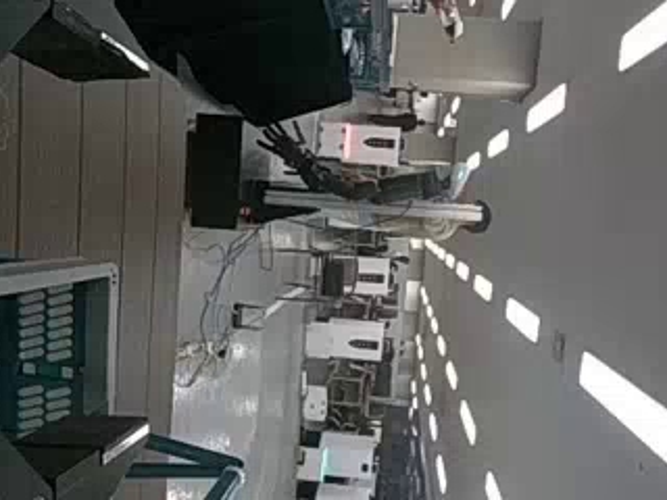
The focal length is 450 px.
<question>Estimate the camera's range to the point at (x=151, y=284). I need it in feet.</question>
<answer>2.4 feet</answer>
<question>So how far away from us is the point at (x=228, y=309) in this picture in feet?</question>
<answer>10.6 feet</answer>
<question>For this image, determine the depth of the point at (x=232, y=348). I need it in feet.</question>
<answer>11.0 feet</answer>
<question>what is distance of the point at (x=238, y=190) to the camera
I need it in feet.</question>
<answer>7.5 feet</answer>
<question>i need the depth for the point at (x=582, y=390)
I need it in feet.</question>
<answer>10.7 feet</answer>
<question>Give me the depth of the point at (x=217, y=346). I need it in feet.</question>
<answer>10.1 feet</answer>
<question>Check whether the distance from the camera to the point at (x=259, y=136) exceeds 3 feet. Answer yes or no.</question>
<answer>yes</answer>
